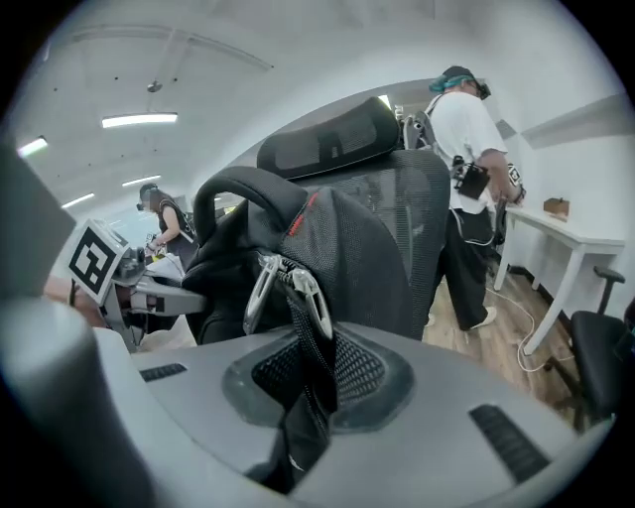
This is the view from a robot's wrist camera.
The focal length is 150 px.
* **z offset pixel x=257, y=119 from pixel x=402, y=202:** 173.7cm.
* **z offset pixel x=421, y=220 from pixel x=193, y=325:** 8.2cm.
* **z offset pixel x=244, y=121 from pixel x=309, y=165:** 178.6cm.
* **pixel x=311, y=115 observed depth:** 167.7cm.
